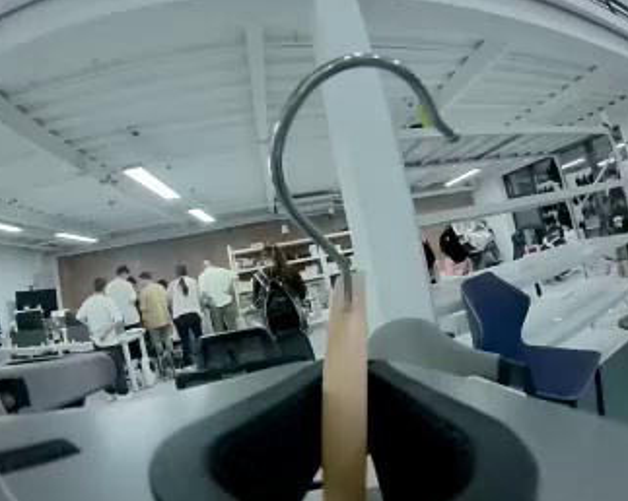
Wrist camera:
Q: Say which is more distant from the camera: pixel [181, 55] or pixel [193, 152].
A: pixel [193, 152]
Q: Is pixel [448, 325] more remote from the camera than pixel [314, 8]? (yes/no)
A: yes
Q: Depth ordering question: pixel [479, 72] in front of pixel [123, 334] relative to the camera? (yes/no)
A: yes
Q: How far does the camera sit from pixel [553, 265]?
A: 1.39 m
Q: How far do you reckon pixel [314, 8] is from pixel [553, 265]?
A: 1.94 m
